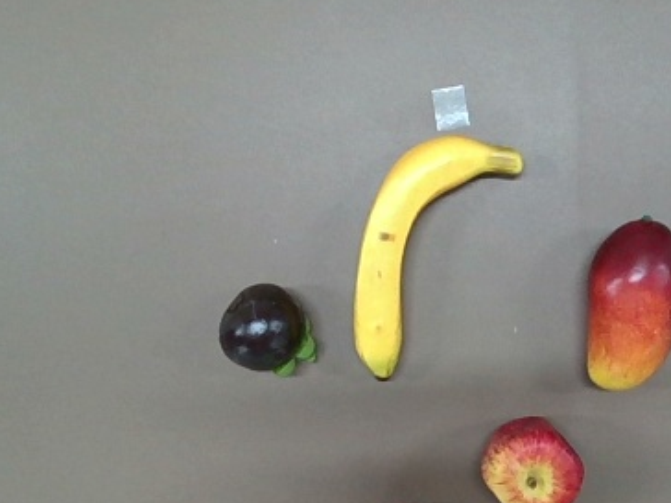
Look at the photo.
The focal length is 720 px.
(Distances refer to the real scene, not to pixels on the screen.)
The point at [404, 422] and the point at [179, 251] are 0.21 meters apart.
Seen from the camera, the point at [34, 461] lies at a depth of 0.60 meters.
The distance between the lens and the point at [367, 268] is 0.50 meters.
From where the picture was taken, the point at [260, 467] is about 0.56 meters away.
